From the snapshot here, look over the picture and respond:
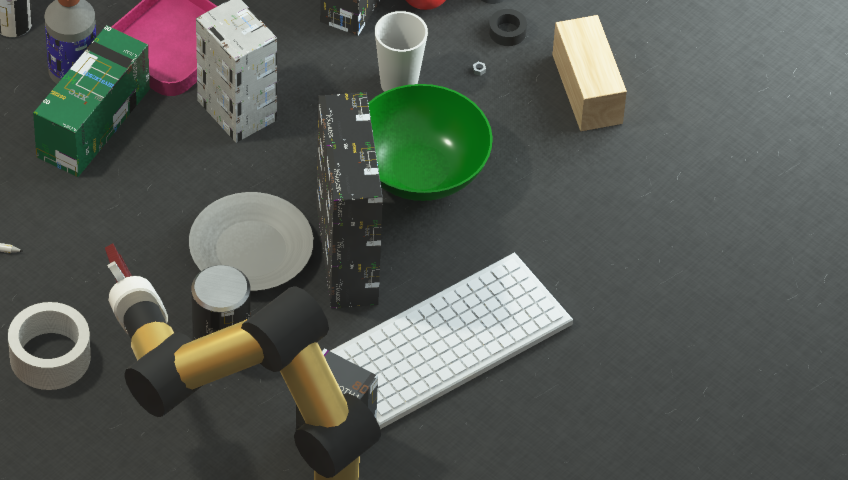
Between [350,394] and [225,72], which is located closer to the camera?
[350,394]

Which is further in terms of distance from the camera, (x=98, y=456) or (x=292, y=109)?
(x=292, y=109)

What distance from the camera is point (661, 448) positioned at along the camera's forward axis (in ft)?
16.15

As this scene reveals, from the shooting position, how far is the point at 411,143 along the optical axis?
5.21 metres

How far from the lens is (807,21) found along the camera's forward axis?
5.37 metres

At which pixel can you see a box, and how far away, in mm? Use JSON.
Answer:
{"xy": [236, 69], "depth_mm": 5084}

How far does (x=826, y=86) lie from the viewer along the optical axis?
529.6 cm

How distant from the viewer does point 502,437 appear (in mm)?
4926

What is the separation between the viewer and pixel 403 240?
16.772 ft

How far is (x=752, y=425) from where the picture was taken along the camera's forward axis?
4.95 meters

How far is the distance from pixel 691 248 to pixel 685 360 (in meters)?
0.18

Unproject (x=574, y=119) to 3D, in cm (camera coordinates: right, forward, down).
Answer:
(20.1, 524.7, -16.1)

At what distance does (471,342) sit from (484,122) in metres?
0.33

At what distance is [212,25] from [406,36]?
28.7cm

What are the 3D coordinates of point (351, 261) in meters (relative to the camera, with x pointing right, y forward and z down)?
(-0.092, 4.965, 0.027)

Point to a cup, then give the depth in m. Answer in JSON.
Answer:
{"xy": [400, 48], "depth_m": 5.256}

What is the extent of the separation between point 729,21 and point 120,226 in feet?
2.94

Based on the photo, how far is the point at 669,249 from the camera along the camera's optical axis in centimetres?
511.7
